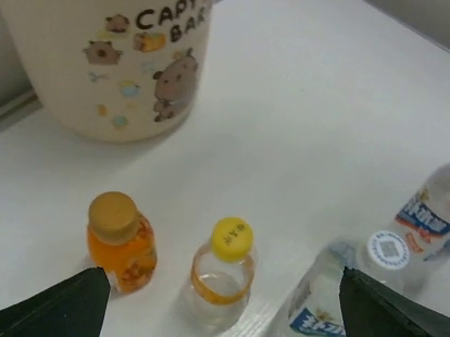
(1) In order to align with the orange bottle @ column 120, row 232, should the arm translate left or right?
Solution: left
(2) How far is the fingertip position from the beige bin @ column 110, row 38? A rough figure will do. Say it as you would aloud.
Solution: thirty-one centimetres
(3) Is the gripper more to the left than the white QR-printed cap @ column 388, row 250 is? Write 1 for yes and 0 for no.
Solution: 1
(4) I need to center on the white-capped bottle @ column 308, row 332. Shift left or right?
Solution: right
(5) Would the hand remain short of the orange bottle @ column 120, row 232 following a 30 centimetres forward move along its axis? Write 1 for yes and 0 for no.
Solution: 0
